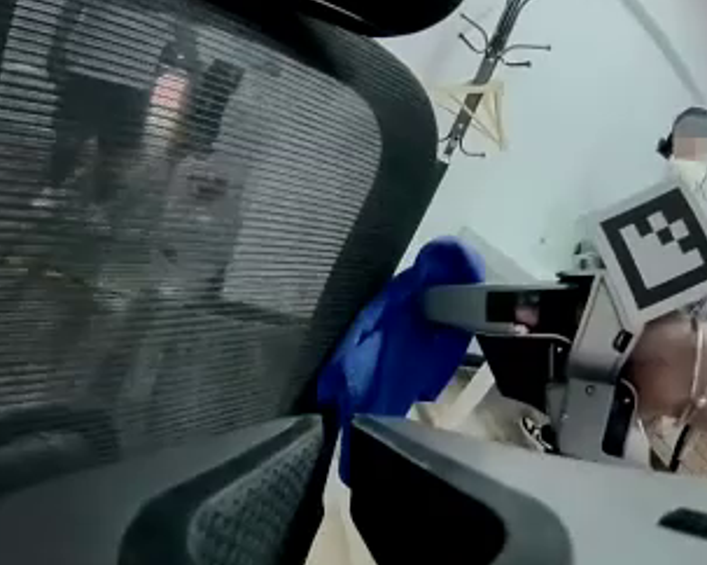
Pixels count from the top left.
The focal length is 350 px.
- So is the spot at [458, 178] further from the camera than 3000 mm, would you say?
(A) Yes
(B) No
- (B)
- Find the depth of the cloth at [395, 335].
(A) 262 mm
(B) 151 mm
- (A)
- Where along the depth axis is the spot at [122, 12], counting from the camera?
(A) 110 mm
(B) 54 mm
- (A)
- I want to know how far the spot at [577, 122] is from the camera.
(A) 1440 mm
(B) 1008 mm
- (A)
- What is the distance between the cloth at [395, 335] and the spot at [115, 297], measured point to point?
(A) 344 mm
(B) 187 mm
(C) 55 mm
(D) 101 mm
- (B)
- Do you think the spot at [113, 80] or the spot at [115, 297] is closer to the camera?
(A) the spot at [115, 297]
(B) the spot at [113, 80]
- (B)
